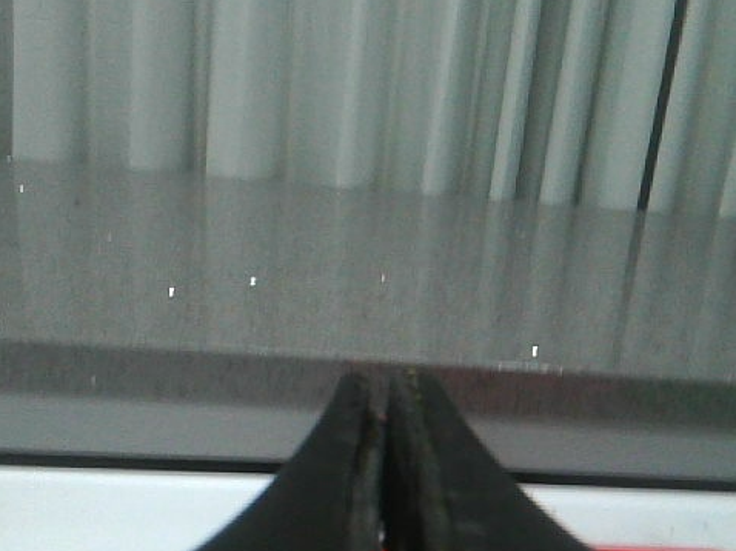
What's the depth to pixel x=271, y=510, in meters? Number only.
0.080
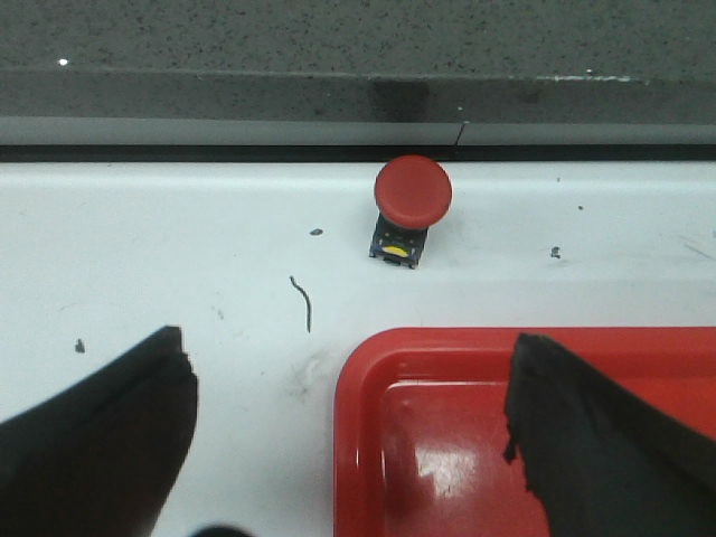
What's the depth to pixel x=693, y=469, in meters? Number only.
0.066
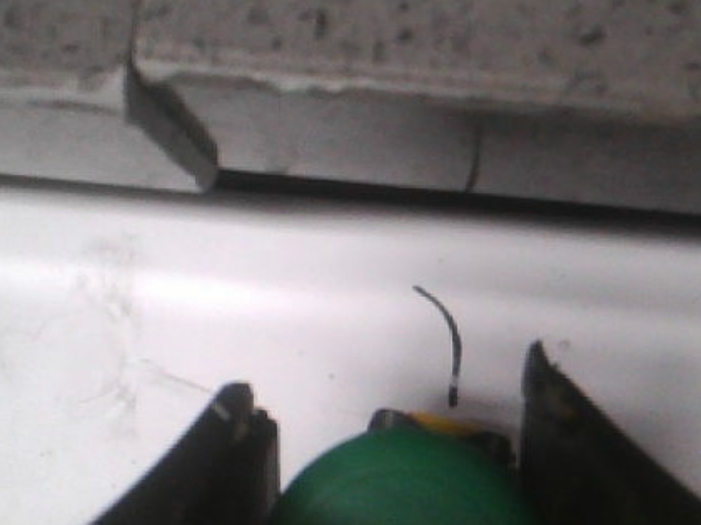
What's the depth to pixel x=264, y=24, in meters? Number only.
0.099
